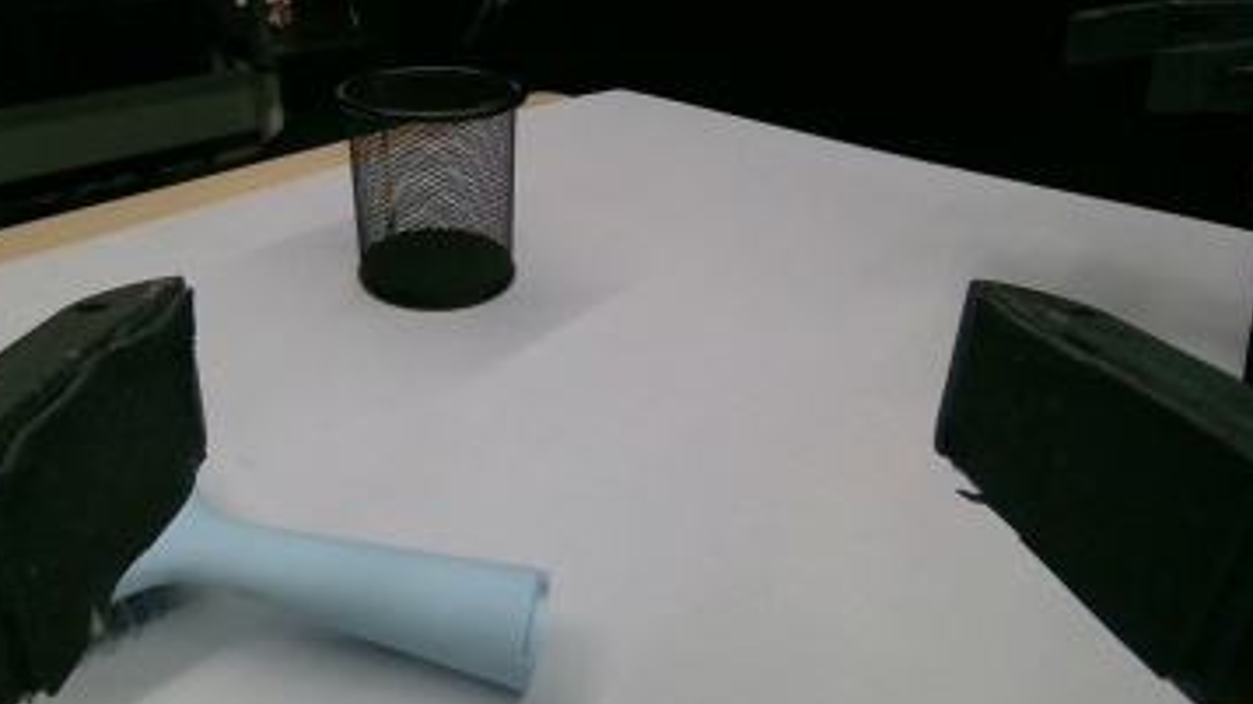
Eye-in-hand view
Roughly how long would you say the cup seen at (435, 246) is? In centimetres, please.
12.6
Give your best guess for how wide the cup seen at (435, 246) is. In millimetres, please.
75
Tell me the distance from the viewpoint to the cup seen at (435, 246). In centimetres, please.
36.3
